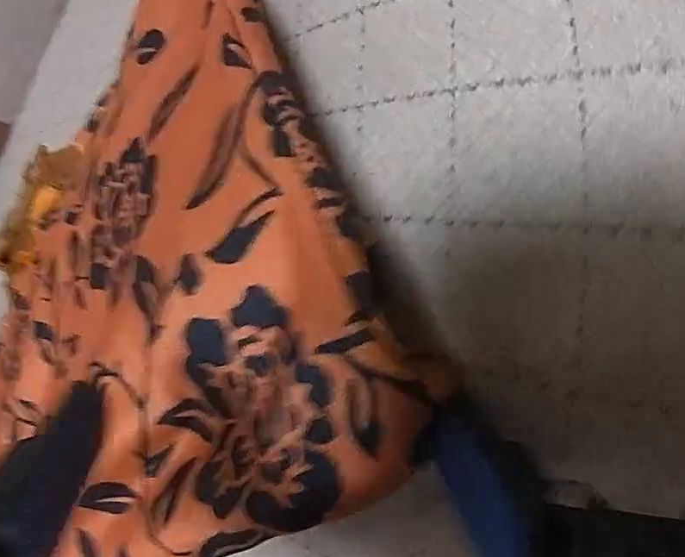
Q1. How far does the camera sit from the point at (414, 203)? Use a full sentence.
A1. The picture puts the point at (414, 203) at a depth of 13.6 centimeters.

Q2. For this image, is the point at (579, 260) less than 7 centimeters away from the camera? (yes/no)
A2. No

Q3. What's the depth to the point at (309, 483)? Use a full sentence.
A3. The picture puts the point at (309, 483) at a depth of 11.1 centimeters.

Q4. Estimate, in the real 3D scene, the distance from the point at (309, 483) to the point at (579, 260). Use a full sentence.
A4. In the real scene, the point at (309, 483) and the point at (579, 260) are separated by 7.4 centimeters, point to point.

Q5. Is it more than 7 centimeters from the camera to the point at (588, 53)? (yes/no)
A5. Yes

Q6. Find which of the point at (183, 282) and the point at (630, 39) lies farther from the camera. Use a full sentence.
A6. Looking at the point at (183, 282) and the point at (630, 39), the one further back is the point at (183, 282).

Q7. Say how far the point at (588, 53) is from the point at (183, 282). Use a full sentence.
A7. Measured point to point, the point at (588, 53) and the point at (183, 282) are 12.3 centimeters apart.

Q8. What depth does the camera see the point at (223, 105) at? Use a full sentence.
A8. Along the camera's viewing axis, the point at (223, 105) is 15.5 centimeters out.

